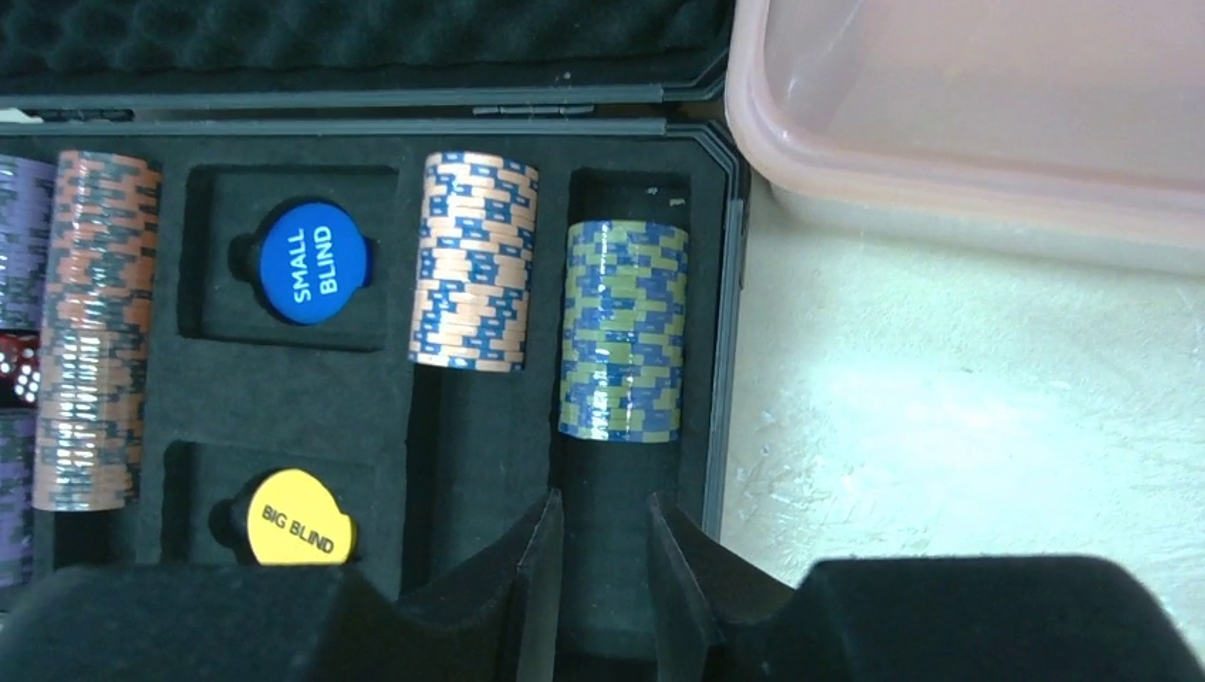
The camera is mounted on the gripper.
What would you say the width of the blue button is?
Edge to edge, the blue button spans 0.048 meters.
Checking: how far is the blue button from my camera right now?
The distance from the camera to the blue button is 0.244 meters.
Estimate the camera's range to the black case.
From the viewpoint of this photo, the black case is 0.229 meters away.
Estimate the camera's range to the yellow disc.
In this image, the depth of the yellow disc is roughly 0.244 meters.
